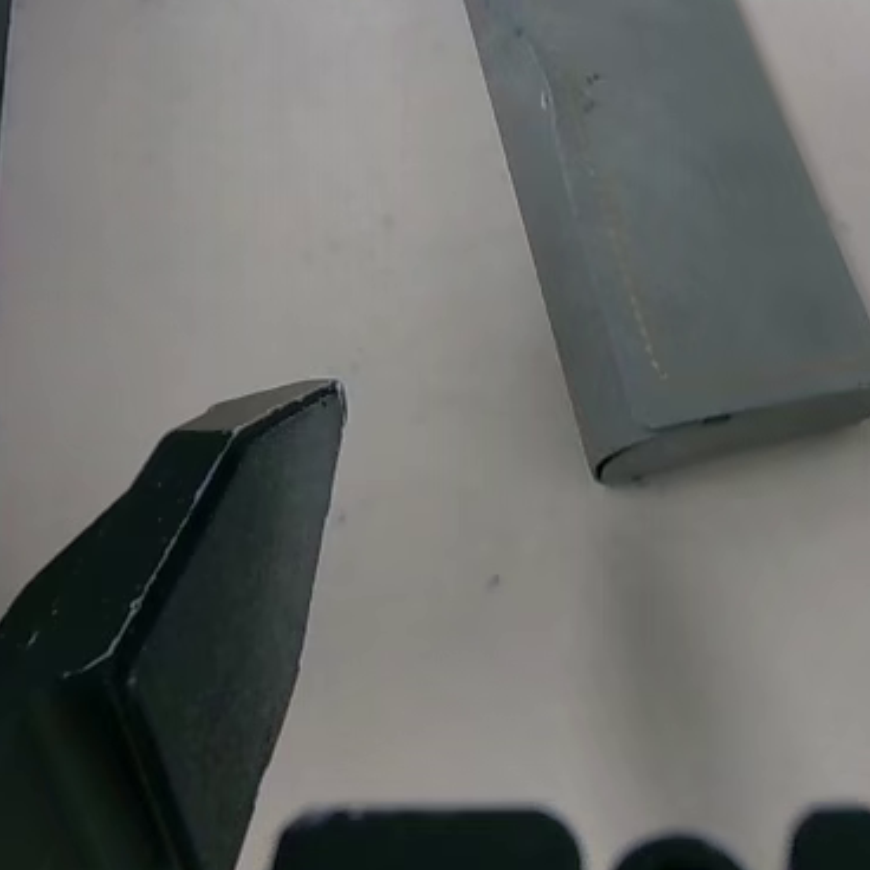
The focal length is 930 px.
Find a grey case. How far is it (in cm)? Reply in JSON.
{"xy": [710, 322], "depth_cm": 16.4}
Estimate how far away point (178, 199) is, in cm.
19.3
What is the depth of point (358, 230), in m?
0.192
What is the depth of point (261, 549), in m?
0.078
